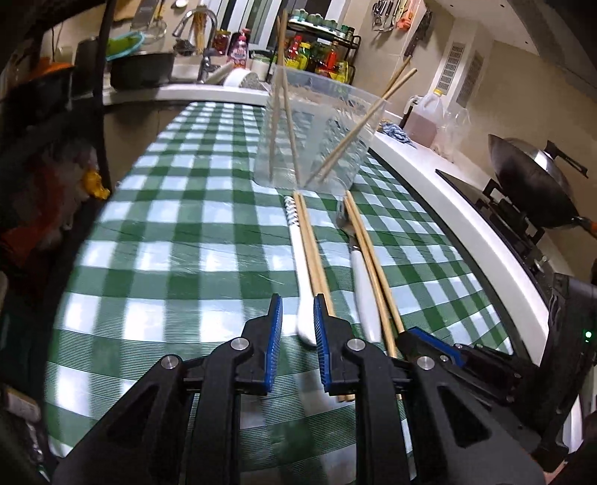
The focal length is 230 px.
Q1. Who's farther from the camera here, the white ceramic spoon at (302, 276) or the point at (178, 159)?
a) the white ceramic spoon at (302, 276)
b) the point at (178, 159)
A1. b

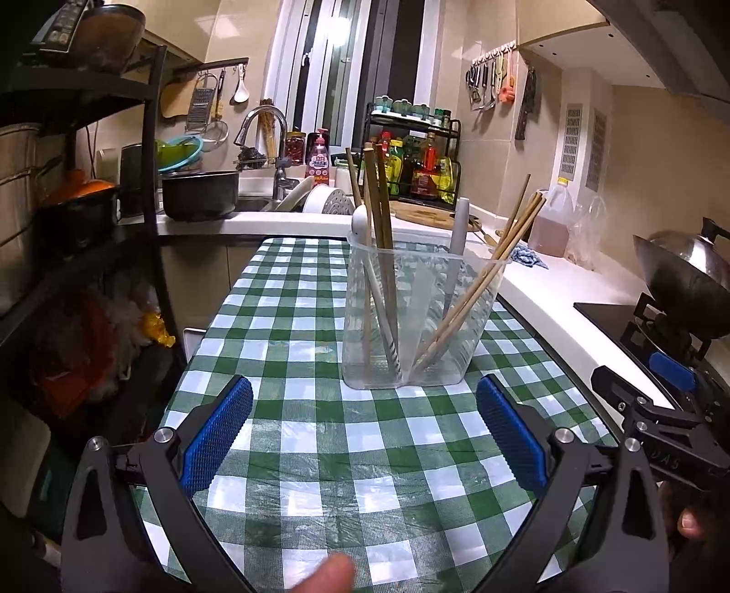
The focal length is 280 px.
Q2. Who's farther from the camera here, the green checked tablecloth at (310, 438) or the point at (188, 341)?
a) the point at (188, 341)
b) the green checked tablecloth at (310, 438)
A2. a

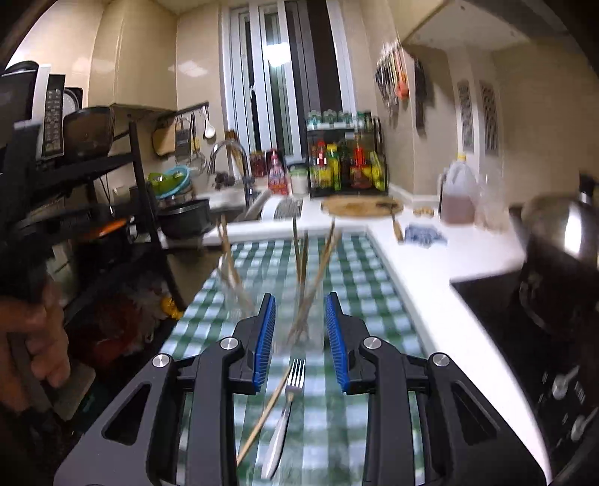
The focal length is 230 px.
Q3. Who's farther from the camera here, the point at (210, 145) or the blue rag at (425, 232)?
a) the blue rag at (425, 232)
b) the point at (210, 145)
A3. b

